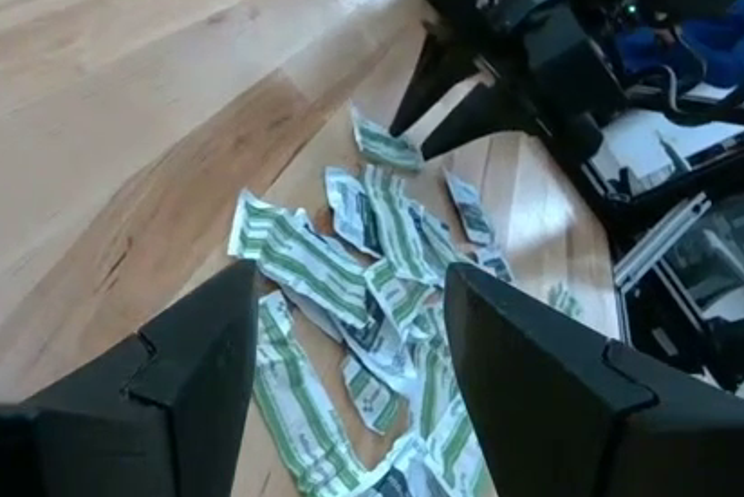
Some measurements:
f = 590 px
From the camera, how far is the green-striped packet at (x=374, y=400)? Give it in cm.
26.1 cm
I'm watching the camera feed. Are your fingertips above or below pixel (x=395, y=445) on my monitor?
above
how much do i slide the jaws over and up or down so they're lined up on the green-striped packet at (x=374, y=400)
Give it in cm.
right by 2.4 cm; down by 12.2 cm
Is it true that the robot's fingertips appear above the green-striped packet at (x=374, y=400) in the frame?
yes
